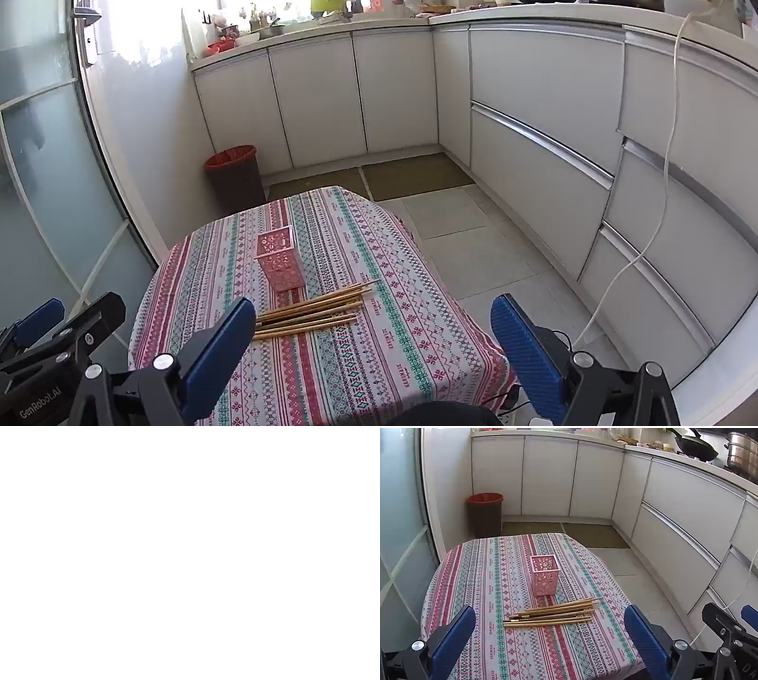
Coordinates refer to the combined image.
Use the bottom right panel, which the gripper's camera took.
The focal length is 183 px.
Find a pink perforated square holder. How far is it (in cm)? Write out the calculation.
Position in the image: (544, 578)
Edges: (543, 555), (547, 596)
Span in pixels = √((547 - 543)² + (596 - 555)²) = 41 px
Actual span ≈ 12.3 cm
Distance from the camera = focal length · actual span / span in pixels = 183 · 12.3 / 41 = 54.9 cm
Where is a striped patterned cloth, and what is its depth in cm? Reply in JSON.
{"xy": [491, 600], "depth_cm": 51.1}
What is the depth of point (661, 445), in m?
1.245
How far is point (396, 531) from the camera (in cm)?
31.9
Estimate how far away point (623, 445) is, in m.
1.189
